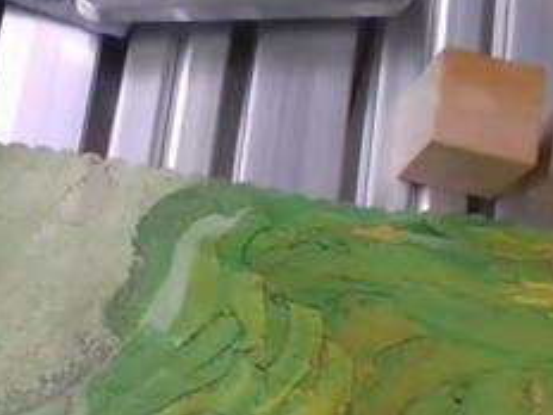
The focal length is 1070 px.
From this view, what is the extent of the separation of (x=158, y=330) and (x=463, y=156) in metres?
0.101

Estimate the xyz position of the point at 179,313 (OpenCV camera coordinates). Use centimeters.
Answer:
(-2.8, 3.1, 30.9)

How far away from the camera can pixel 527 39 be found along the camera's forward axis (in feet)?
1.209

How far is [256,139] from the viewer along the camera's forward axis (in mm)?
337

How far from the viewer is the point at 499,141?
319mm

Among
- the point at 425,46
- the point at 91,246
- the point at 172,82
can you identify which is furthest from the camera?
the point at 425,46

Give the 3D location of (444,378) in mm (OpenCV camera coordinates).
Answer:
(49, 50, 320)

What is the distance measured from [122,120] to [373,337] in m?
0.100

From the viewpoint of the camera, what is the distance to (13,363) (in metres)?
0.294

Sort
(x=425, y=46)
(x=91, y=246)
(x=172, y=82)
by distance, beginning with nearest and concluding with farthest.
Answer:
(x=91, y=246) < (x=172, y=82) < (x=425, y=46)

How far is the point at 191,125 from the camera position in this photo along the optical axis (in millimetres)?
334

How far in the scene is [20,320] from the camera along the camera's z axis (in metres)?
0.298

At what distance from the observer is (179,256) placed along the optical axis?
12.37 inches

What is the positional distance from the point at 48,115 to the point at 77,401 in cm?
8.9

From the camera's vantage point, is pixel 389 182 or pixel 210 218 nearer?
pixel 210 218

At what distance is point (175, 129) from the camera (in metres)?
0.332

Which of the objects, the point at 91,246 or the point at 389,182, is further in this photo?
the point at 389,182

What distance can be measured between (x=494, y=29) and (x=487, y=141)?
0.209 ft

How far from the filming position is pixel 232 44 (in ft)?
1.137

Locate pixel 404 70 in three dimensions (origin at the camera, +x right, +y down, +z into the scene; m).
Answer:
(0.040, -0.043, 0.356)

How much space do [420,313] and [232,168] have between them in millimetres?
71

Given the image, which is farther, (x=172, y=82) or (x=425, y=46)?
(x=425, y=46)
